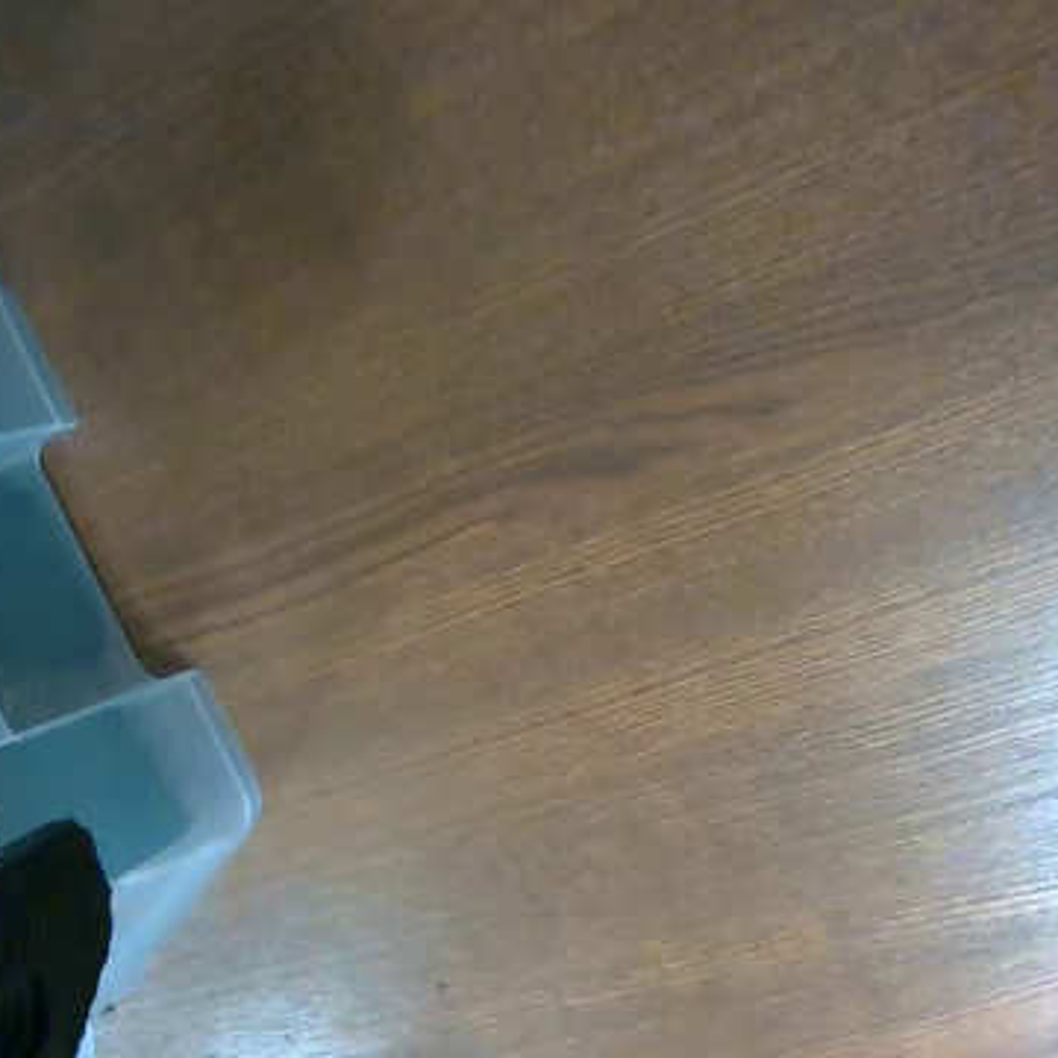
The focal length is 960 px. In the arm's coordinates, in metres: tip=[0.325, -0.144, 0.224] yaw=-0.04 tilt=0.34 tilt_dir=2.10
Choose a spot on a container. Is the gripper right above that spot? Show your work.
Container: at (10, 648)
Spot straight below the gripper: (692, 532)
Error right in the image ≈ -0.221 m
Error up in the image ≈ -0.039 m
Image right, in the arm's axes = (cos(yaw), sin(yaw)) = (cos(-0.04), sin(-0.04)) = (0.999, -0.040)
Image up, in the arm's axes = (-sin(yaw), cos(yaw)) = (0.040, 0.999)
Move = error right × image right + error up × image up = -0.221 × (0.999, -0.040) + (-0.039) × (0.040, 0.999) = (-0.222, -0.030) m
New position = tip + move = (0.325, -0.144) + (-0.222, -0.030) = (0.103, -0.174) m
Distance to move = √((-0.222)² + (-0.030)²) = 0.224 m
Lined up (within 0.02 m)? 0.224 ≥ 0.02, so no
